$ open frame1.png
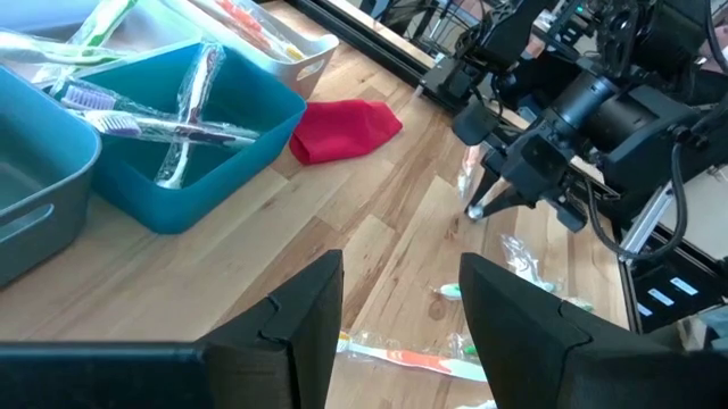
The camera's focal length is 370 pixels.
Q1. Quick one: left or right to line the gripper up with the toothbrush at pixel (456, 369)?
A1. Right.

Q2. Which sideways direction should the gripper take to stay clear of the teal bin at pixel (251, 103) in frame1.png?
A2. Right.

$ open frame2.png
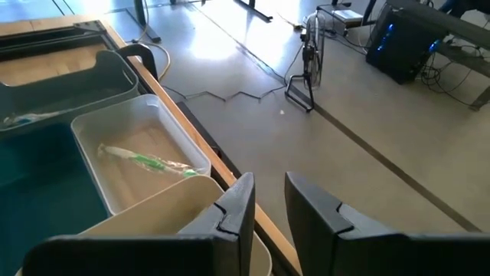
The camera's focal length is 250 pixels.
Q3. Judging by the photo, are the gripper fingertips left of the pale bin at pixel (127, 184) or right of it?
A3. Right.

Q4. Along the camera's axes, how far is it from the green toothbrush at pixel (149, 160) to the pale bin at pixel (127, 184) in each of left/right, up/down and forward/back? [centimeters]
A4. 2.9cm left; 3.4cm down; 0.8cm back.

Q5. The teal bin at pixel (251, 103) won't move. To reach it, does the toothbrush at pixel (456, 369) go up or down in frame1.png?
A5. Up.

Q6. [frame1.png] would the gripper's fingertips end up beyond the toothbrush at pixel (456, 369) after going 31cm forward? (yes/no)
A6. Yes.

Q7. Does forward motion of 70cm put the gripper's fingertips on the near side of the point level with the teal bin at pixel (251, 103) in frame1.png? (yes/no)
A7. No.

